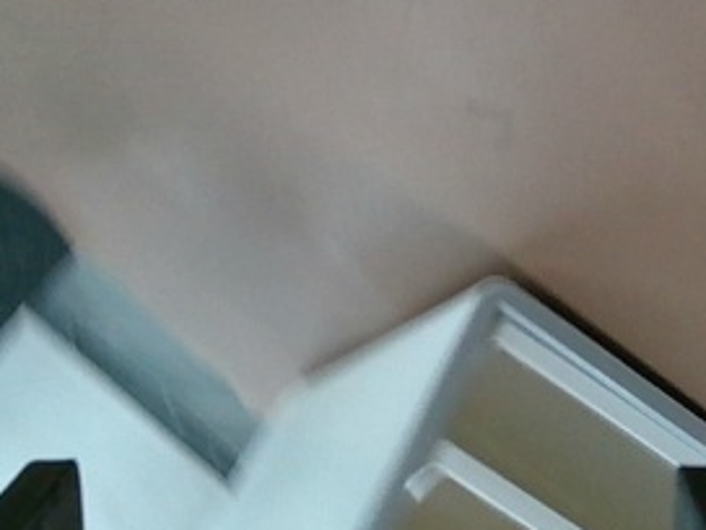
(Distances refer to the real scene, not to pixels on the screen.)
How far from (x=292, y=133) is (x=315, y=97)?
4.3cm

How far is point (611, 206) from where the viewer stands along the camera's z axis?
1.306ft

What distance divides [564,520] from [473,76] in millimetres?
207

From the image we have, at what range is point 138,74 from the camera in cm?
52.4

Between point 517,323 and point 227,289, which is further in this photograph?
point 227,289

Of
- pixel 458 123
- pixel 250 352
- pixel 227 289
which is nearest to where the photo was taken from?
pixel 458 123

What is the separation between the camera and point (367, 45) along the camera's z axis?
0.398 meters

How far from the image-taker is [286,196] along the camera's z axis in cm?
55.1

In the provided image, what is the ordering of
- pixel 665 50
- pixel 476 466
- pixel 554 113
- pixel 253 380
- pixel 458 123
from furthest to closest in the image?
1. pixel 253 380
2. pixel 476 466
3. pixel 458 123
4. pixel 554 113
5. pixel 665 50

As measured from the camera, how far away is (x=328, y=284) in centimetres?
61.9

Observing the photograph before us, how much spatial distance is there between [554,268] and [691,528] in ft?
1.082

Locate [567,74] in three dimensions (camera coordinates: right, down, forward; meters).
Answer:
(0.076, -0.067, 0.347)

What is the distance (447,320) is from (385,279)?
9.1cm

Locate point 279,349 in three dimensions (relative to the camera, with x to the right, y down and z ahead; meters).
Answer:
(-0.053, 0.061, 0.765)

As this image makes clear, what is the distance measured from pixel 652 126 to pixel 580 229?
0.088 metres

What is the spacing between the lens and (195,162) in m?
0.575

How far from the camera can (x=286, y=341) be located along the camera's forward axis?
29.37 inches

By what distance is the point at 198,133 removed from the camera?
0.544 metres

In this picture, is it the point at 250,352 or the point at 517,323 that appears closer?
the point at 517,323

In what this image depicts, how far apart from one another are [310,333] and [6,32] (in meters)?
0.277

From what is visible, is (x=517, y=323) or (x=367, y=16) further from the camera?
(x=517, y=323)

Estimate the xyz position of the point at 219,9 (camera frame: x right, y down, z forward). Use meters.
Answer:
(-0.058, -0.111, 0.434)

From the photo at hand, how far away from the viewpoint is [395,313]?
0.599 meters
